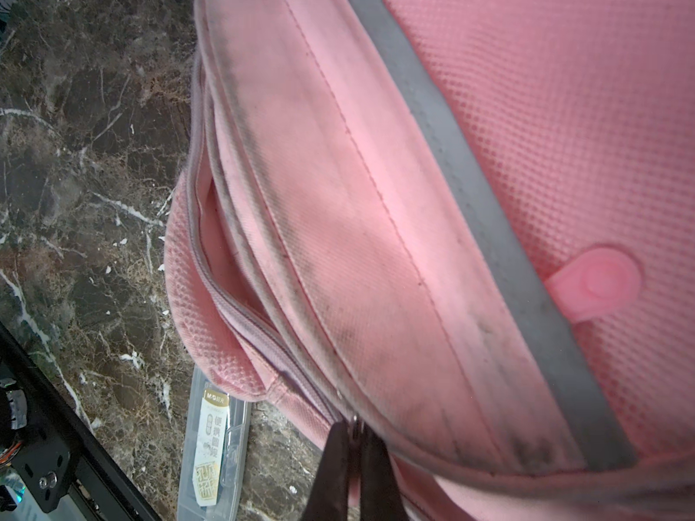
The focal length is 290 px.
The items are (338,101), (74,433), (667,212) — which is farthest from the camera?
(74,433)

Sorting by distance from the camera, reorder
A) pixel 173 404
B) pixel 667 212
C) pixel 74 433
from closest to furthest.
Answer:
pixel 667 212, pixel 173 404, pixel 74 433

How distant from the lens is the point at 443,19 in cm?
7.6

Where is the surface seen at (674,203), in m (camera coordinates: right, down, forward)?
(0.067, -0.011, 0.059)

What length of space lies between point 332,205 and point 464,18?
0.055m

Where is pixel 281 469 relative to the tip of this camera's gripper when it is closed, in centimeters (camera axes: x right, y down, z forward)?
(-4.5, 8.0, 10.3)

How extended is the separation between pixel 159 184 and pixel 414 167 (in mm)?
257

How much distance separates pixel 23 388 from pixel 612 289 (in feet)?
1.534

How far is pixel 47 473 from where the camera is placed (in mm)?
273

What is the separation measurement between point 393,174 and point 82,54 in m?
0.406

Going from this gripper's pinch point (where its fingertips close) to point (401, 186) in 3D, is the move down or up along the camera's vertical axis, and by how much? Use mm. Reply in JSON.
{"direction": "up", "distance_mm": 72}

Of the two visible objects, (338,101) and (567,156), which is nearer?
(567,156)

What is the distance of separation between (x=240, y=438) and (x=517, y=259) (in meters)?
0.212

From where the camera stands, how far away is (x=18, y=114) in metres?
0.348

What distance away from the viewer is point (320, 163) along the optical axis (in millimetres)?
90

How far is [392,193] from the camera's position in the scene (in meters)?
0.081

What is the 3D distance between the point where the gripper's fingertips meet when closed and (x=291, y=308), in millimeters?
43

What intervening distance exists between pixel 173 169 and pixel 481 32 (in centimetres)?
25.4

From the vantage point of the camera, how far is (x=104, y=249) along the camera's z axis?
0.279m

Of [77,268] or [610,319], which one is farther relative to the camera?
[77,268]

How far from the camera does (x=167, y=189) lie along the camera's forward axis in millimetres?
253

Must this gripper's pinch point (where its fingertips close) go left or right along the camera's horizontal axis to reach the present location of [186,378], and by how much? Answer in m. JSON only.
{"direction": "left", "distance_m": 0.128}

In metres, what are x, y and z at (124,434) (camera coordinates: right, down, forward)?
(-0.195, 0.143, 0.253)

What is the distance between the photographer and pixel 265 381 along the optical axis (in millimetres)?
129

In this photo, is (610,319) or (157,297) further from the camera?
(157,297)

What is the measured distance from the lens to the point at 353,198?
0.285 feet

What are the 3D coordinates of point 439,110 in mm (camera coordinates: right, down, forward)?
(24, -36, 75)
